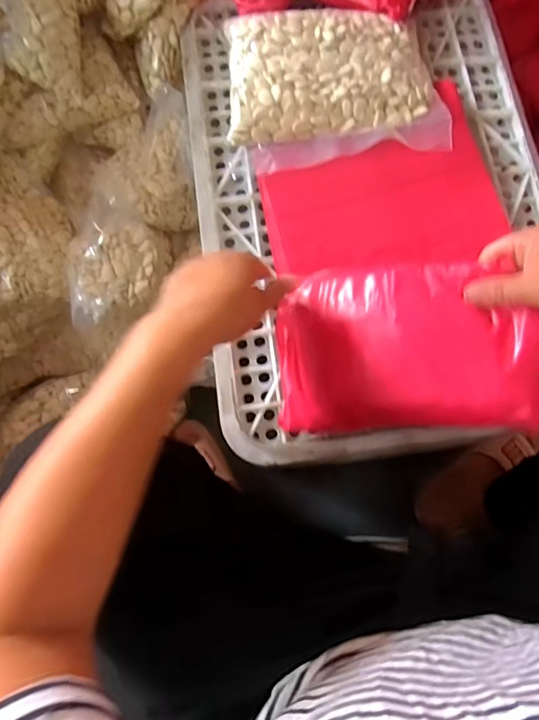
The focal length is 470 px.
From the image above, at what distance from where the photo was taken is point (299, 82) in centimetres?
53.5

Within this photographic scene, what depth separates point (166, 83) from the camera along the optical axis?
0.63 metres

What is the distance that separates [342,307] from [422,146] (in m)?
0.22

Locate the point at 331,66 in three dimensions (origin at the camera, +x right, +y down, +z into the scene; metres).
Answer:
(0.071, -0.335, 0.540)

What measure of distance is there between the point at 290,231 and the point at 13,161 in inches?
15.84

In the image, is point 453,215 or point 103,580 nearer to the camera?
point 103,580

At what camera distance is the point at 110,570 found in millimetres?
298

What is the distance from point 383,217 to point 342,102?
0.460ft

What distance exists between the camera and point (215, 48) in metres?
0.59

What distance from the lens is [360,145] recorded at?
51.4 centimetres

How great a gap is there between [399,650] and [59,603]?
21.7cm

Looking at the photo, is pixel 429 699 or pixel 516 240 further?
pixel 516 240

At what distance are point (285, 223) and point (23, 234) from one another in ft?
1.20

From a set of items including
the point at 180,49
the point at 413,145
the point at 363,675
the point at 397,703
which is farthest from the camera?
the point at 180,49

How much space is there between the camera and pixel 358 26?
0.56 m

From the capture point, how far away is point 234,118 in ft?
1.75

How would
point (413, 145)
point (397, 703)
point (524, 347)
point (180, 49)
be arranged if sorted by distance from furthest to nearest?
point (180, 49), point (413, 145), point (524, 347), point (397, 703)

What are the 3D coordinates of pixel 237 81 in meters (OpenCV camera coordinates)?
(-0.037, -0.325, 0.552)

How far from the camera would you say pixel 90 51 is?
610 millimetres

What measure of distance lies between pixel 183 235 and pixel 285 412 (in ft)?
1.14

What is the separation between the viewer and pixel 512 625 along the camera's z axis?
0.36 meters

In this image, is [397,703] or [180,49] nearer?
[397,703]

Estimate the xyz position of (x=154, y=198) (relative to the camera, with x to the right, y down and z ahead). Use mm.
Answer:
(-151, -211, 620)
